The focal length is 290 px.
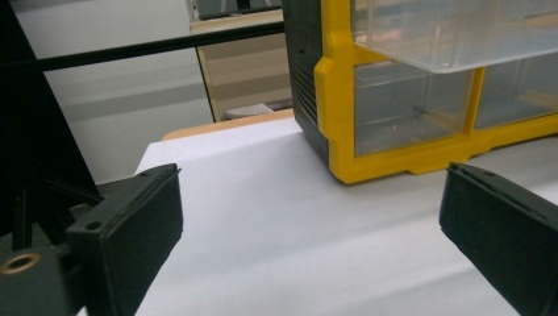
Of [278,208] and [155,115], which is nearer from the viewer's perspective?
[278,208]

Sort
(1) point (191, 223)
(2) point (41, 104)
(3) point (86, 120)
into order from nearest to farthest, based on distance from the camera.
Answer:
1. (1) point (191, 223)
2. (2) point (41, 104)
3. (3) point (86, 120)

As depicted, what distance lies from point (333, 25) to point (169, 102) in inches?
50.79

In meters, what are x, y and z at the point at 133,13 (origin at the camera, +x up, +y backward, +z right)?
(0.594, -1.166, -0.600)

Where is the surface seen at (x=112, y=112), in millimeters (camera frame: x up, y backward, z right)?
(211, -1316, -774)

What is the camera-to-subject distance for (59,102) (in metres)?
1.259

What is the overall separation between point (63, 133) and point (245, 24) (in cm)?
84.8

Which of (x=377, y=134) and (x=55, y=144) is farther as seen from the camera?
(x=55, y=144)

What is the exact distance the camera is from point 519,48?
142mm

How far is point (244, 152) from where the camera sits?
353 mm

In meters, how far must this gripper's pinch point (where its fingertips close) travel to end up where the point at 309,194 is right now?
0.149

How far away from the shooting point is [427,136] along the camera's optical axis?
0.262m

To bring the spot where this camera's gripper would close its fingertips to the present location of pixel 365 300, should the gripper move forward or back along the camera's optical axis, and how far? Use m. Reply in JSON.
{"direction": "forward", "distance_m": 0.049}

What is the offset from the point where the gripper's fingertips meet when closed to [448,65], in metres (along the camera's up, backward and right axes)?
(0.052, -0.021, 0.071)

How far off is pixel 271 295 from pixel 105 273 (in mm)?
134

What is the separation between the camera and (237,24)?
4.232 ft

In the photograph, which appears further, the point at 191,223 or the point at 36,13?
the point at 36,13

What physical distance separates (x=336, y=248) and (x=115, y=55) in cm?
103.4

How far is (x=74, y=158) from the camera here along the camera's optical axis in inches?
40.80

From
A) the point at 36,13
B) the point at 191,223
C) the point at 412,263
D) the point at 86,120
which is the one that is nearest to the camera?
the point at 412,263

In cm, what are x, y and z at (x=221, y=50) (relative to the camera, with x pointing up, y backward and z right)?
(49.7, -131.7, -26.7)

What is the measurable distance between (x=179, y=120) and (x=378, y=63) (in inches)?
51.48

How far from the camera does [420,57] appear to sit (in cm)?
14.3

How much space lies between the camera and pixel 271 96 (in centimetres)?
147.3

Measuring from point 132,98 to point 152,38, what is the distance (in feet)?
0.928

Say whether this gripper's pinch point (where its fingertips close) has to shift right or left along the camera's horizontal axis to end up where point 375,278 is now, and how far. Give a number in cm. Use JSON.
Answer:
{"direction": "right", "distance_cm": 4.9}

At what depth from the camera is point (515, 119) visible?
0.276 meters
